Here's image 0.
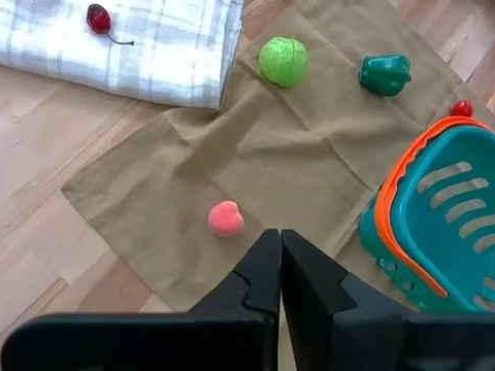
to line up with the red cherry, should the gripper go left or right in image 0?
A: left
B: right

B: right

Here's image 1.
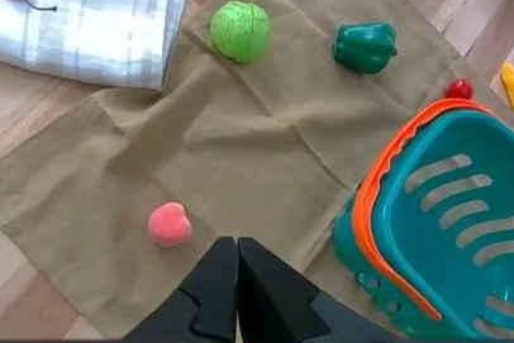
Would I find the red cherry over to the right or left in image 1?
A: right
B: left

A: right

